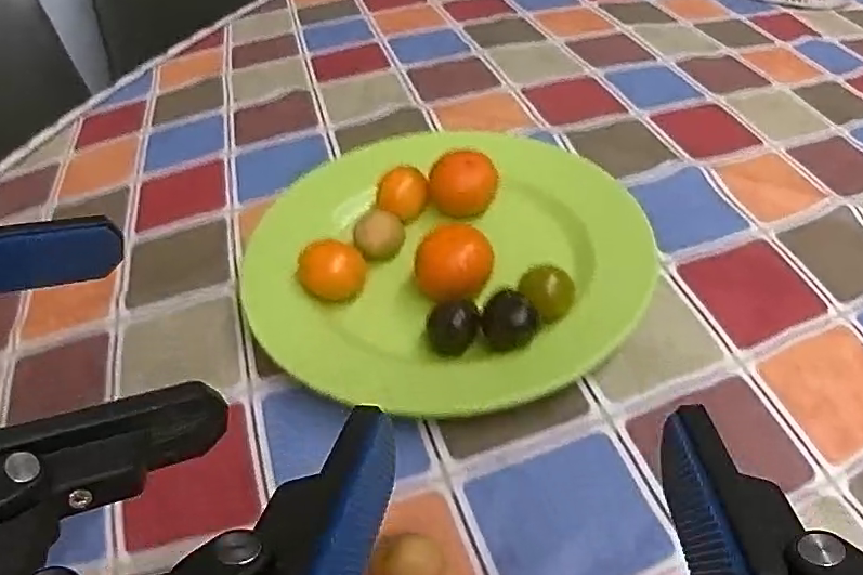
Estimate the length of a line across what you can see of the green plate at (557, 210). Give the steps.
Real size ≈ 21.7 cm
Edge pixels: (240, 275), (657, 275)
Size in pixels = 657 - 240 = 417 px
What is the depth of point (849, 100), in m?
0.540
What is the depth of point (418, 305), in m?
0.337
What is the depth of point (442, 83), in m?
0.539
